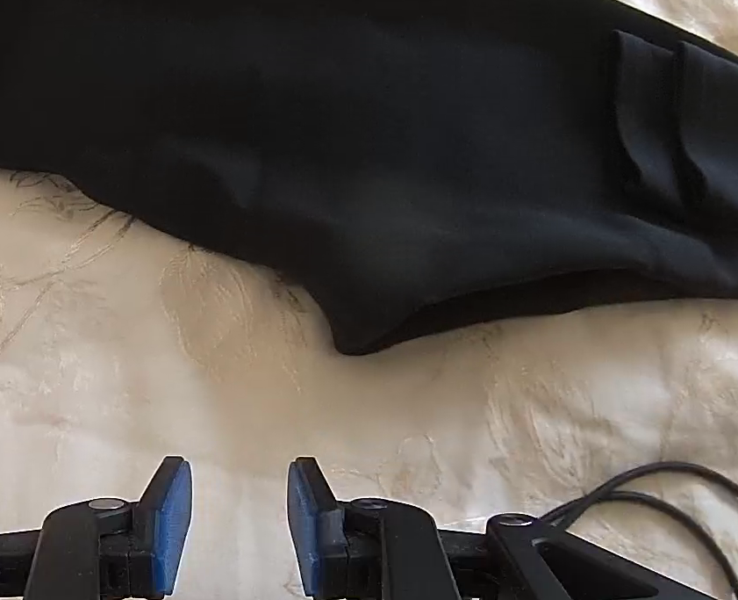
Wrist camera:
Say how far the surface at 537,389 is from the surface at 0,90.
Around 0.249 meters.
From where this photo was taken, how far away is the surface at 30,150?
0.230 meters.
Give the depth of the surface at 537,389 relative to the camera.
Estimated at 0.240 meters.
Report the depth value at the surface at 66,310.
Somewhere near 0.222 meters.
